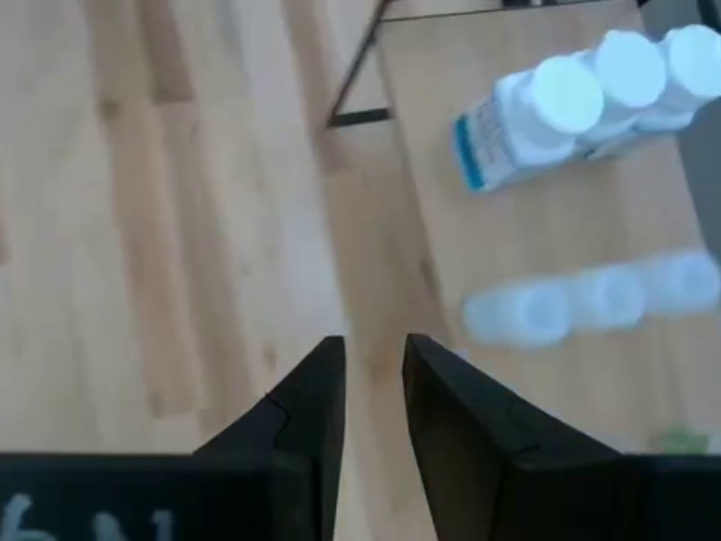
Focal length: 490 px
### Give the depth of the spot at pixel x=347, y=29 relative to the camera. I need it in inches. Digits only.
18.3

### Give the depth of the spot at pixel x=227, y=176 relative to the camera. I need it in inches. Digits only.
16.4

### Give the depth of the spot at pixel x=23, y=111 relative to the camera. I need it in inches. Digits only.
15.1

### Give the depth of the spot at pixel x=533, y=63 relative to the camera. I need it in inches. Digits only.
12.9

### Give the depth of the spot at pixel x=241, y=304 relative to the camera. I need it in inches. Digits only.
16.0

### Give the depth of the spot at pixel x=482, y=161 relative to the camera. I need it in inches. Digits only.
11.0

